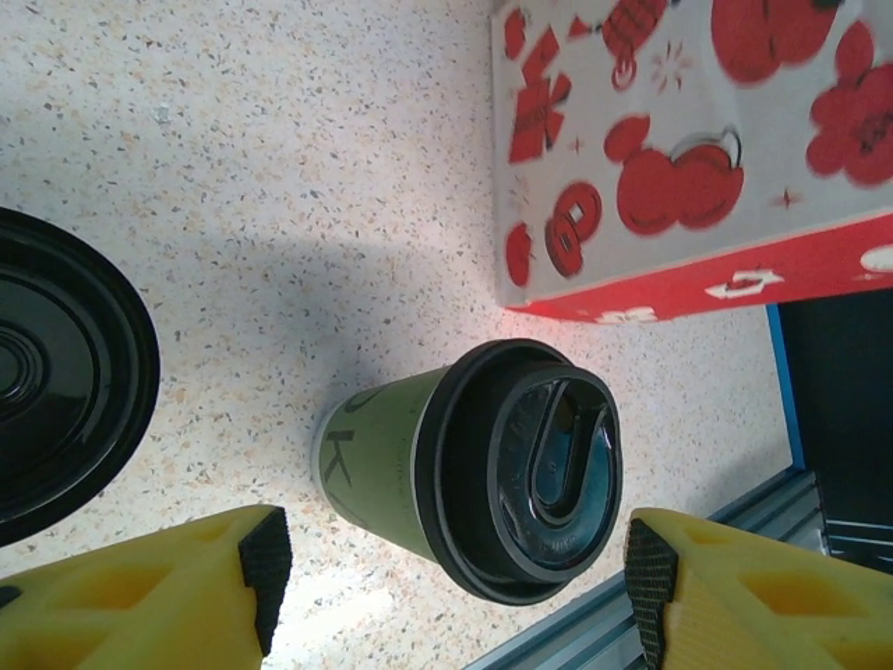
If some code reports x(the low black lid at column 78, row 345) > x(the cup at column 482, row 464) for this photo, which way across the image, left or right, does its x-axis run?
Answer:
Left
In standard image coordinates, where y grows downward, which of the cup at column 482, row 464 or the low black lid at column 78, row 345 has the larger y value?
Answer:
The cup
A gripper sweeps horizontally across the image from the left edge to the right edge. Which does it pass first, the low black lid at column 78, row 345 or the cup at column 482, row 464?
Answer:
The low black lid
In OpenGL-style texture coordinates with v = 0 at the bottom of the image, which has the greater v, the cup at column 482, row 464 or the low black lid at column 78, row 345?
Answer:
The low black lid
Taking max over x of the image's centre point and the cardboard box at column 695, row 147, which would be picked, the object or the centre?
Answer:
The object
